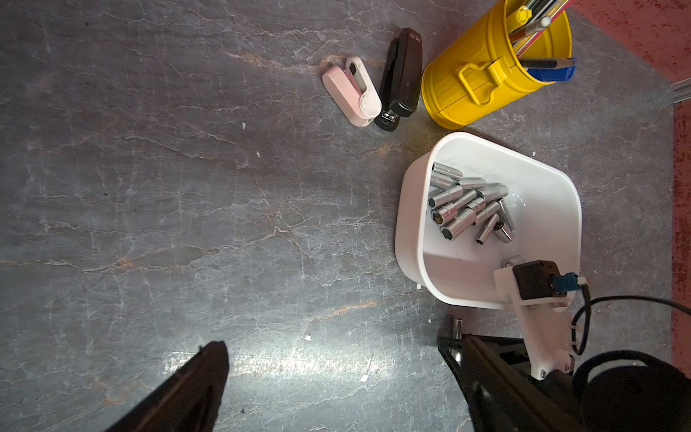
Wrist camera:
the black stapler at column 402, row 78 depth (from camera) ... 10.1 in.
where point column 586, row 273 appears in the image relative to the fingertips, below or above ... Above.
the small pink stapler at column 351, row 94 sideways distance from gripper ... 0.4 in to the right.
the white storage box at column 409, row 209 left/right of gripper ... Right.
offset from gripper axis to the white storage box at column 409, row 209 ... 2.8 in to the right; 0.9 in down.
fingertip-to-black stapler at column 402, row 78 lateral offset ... 2.5 in to the right.
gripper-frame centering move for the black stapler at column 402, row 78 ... 2.5 in to the right; 3.6 in up.
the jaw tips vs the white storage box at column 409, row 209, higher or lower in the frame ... Lower.
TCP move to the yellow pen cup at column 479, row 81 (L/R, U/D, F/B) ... 5.5 in to the right; 3.5 in up; 8.6 in forward.
